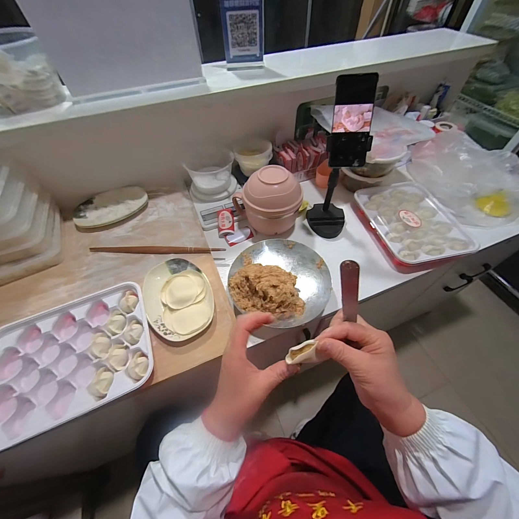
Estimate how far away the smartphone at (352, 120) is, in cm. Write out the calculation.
Edges: (356, 73), (347, 167)
Physical size across the view ~ 18.6 cm
Size in the image = sqrt((356 - 347)**2 + (167 - 73)**2) = 94 px
Focal length ~ 230 px
Depth = focal length * physical size / size in the image = 230 * 18.6 / 94 = 45.5 cm
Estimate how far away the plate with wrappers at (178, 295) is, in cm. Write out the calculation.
Edges: (178, 257), (178, 342)
Physical size across the view ~ 18.3 cm
Size in the image = 342 - 257 = 85 px
Depth = focal length * physical size / size in the image = 230 * 18.3 / 85 = 49.5 cm
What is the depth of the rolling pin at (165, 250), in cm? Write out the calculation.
Edges: (89, 249), (225, 249)
Physical size across the view ~ 34.9 cm
Size in the image = 225 - 89 = 136 px
Depth = focal length * physical size / size in the image = 230 * 34.9 / 136 = 59.0 cm
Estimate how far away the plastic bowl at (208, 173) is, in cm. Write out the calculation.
Edges: (182, 165), (232, 165)
Physical size across the view ~ 14.9 cm
Size in the image = 232 - 182 = 50 px
Depth = focal length * physical size / size in the image = 230 * 14.9 / 50 = 68.5 cm
